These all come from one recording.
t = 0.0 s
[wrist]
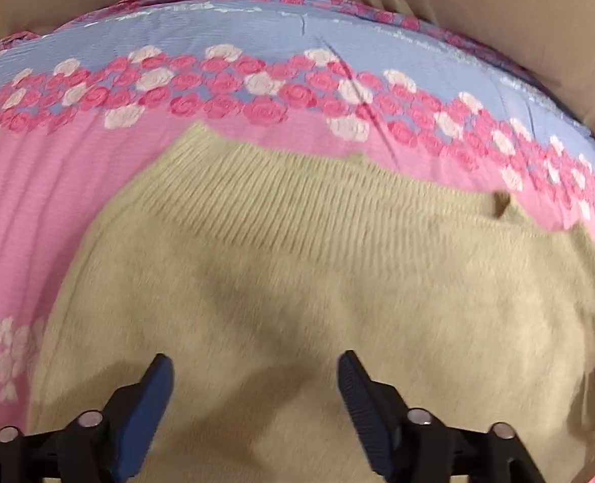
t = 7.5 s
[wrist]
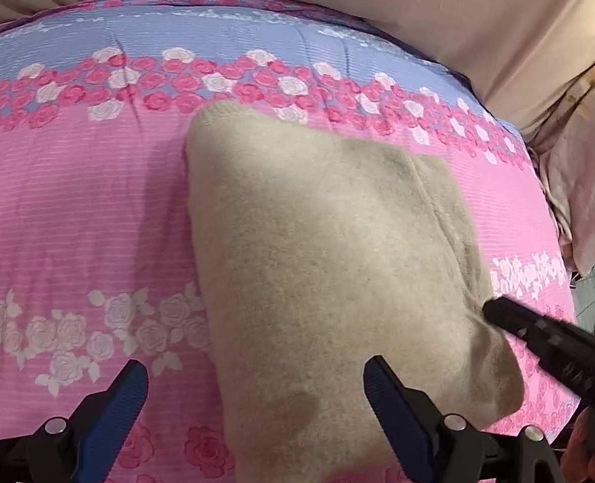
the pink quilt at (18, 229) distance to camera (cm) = 17
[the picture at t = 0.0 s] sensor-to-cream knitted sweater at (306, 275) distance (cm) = 16
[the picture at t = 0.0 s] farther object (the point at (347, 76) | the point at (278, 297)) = point at (347, 76)
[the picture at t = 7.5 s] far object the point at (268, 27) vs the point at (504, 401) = point at (268, 27)
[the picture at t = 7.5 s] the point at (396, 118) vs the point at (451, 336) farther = point at (396, 118)
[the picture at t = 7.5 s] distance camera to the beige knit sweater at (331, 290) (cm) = 16
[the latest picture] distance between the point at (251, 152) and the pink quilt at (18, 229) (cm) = 19
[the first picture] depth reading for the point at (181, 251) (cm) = 15
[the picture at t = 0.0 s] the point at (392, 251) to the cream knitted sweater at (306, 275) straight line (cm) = 6
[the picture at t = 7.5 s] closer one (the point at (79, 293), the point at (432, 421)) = point at (432, 421)
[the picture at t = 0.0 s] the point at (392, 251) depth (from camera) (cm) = 18
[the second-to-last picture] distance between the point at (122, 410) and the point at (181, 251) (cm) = 9
